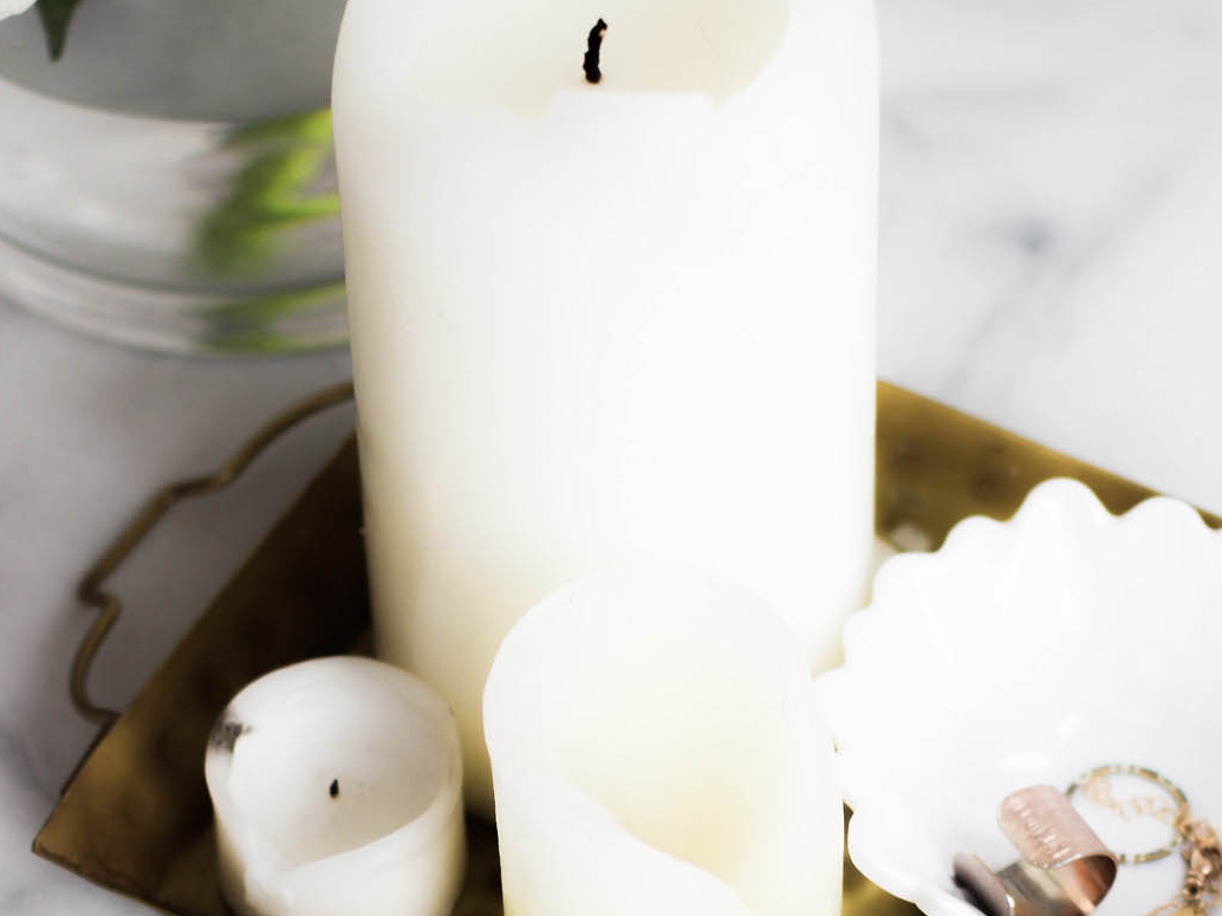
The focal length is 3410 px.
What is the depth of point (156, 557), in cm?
60.3
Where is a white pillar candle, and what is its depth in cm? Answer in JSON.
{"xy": [606, 209], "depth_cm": 46.3}
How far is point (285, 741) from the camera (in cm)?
53.9
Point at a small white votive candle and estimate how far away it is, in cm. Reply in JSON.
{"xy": [668, 846], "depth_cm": 51.9}
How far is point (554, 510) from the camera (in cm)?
50.1
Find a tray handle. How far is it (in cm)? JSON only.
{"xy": [151, 520], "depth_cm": 60.3}
